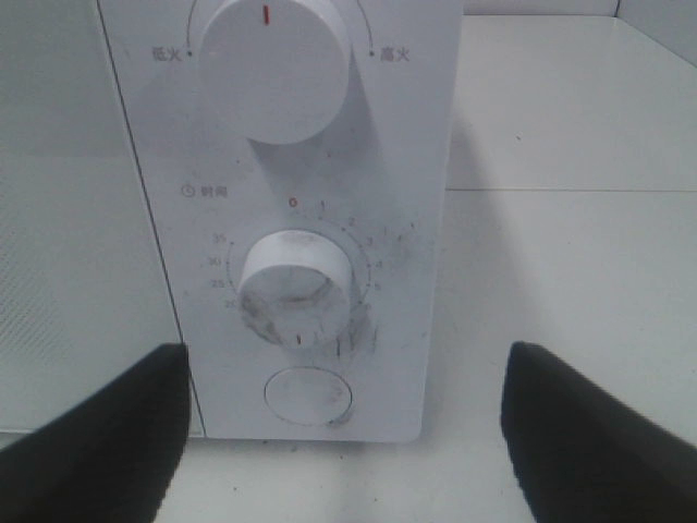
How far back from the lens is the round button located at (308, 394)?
About 220 millimeters.
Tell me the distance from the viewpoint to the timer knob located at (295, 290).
About 169 millimeters.
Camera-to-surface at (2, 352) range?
About 214 millimeters.
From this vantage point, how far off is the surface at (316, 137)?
About 158 millimeters.
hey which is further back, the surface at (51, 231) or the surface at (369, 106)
The surface at (51, 231).
